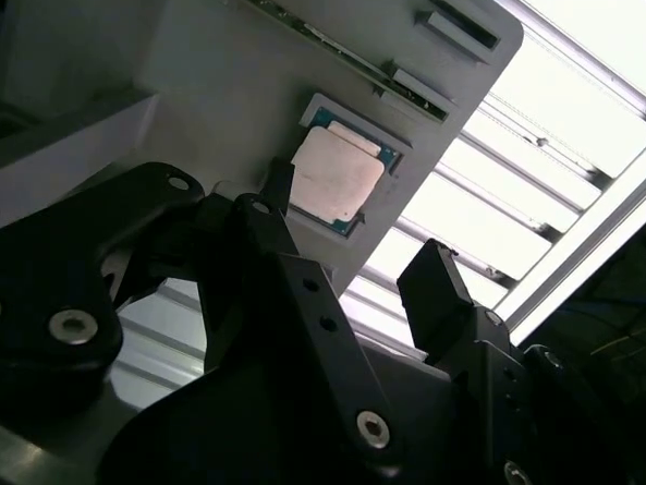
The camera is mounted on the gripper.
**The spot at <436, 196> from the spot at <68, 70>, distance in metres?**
0.202

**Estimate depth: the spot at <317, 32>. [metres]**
0.195

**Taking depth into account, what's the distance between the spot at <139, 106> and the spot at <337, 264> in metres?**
0.135

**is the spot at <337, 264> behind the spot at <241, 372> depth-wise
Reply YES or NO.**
YES.

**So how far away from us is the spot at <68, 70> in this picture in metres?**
0.211

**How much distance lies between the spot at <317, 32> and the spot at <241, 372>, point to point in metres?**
0.171

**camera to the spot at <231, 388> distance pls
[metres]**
0.069

